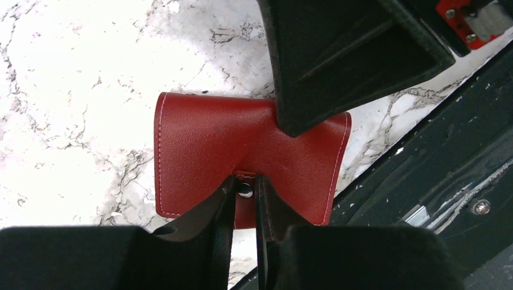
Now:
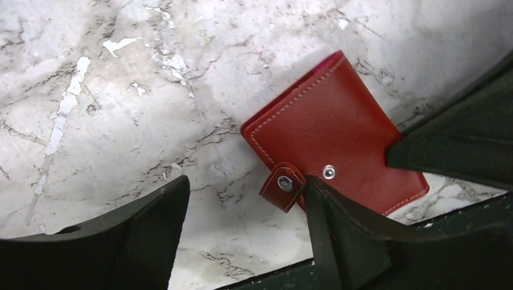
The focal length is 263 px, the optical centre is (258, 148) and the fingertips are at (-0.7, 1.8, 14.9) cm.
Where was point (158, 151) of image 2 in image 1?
[93, 209]
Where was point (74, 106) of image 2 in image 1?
[7, 206]
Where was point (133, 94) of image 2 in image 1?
[43, 173]
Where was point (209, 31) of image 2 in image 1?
[63, 88]
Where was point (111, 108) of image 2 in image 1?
[34, 194]
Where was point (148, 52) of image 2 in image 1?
[30, 135]
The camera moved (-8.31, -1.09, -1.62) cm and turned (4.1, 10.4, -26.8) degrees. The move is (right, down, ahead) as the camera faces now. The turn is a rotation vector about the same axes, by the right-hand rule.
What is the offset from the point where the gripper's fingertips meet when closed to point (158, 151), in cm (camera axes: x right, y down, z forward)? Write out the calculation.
In image 1: (93, 209)
Lens distortion: small
With the camera's turn undone = (93, 209) rotated by (-4.1, -10.4, 26.8) degrees = (-1, 132)
Shift in x = -1 - 158 = -159 px
Pixels from centre = -1 - 258 = -259 px
Depth = (focal length * move right - pixels from centre * move ahead) / shift = (263 * (-8.31) - (-259) * (-1.62)) / (-159) = (-2185.53 - 419.58) / (-159) = -2605.11 / (-159) = 16.4 cm
Right of the camera = (x - centre x) * depth / focal length = (158 - 258) * 16.4 / 263 = -6.2 cm
Down from the camera = (y - centre y) * depth / focal length = (151 - 148) * 16.4 / 263 = 0.2 cm
Offset = (right, down, depth) - fingertips = (-6.2, 0.2, 16.4) - (-0.7, 1.8, 14.9) = (-5.5, -1.6, 1.5) cm
Would the fingertips close on that exact spot? no
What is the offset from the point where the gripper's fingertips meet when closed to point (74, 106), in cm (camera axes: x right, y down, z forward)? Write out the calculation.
In image 1: (7, 206)
Lens distortion: small
With the camera's turn undone = (7, 206) rotated by (-4.1, -10.4, 26.8) degrees = (-109, 79)
Shift in x = -109 - 74 = -183 px
Pixels from centre = -109 - 258 = -367 px
Depth = (focal length * move right - pixels from centre * move ahead) / shift = (263 * (-8.31) - (-367) * (-1.62)) / (-183) = (-2185.53 - 594.54) / (-183) = -2780.07 / (-183) = 15.2 cm
Right of the camera ≈ -10.8 cm
Down from the camera ≈ -2.5 cm
Offset = (right, down, depth) - fingertips = (-10.8, -2.5, 15.2) - (-0.7, 1.8, 14.9) = (-10.1, -4.3, 0.3) cm
Would the fingertips close on that exact spot? no
